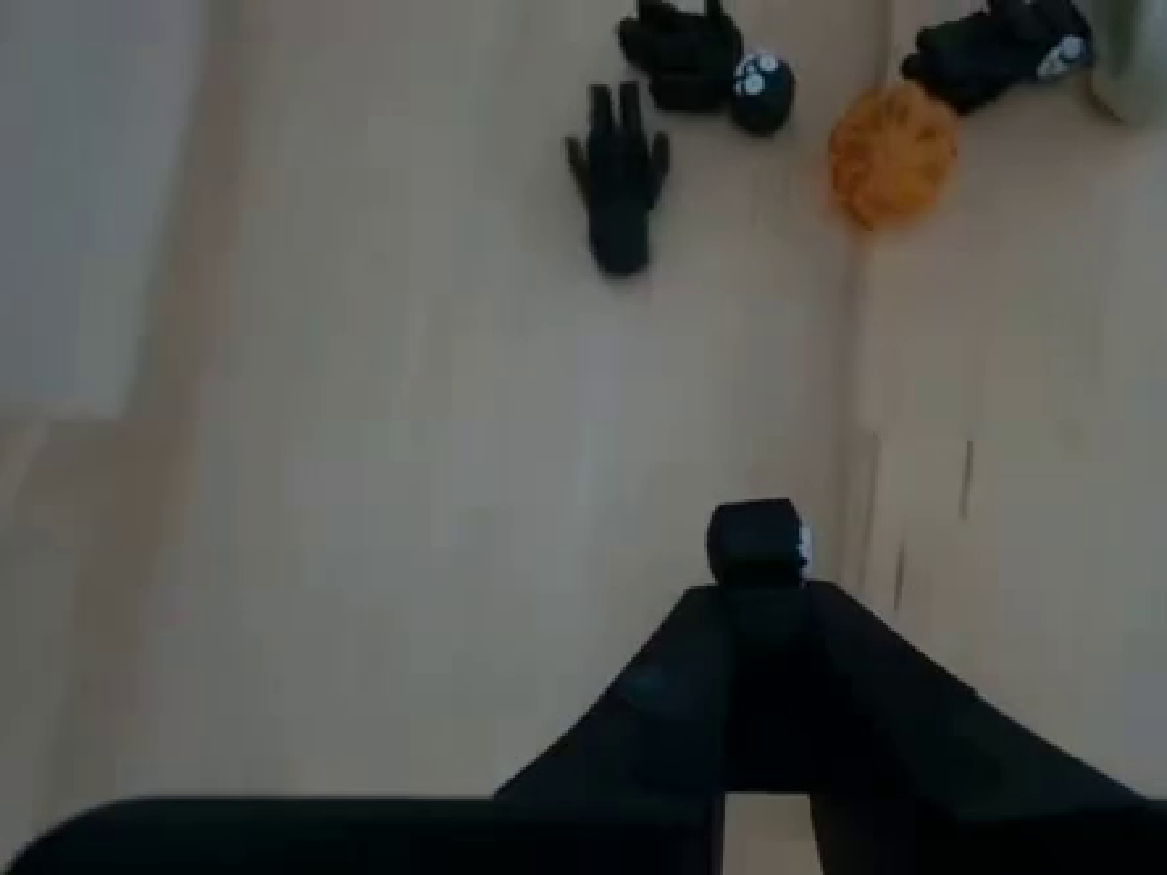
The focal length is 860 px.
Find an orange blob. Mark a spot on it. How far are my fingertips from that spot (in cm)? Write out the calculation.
Where the fingertips would meet: at (749, 625), depth ~ 10.9 cm
Orange blob: at (892, 135), depth ~ 15.0 cm
Forward = object depth - fingertip depth = 15.0 - 10.9 = 4.1 cm
Right of the fingertips ~ 2.9 cm
Down from the fingertips ~ -7.9 cm
Straight-line distance = sqrt(forward**2 + right**2 + down**2) = sqrt(4.1**2 + 2.9**2 + (-7.9)**2) = 9.4 cm
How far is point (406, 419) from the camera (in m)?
0.16
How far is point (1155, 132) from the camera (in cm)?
16.1
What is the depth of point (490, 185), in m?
0.17
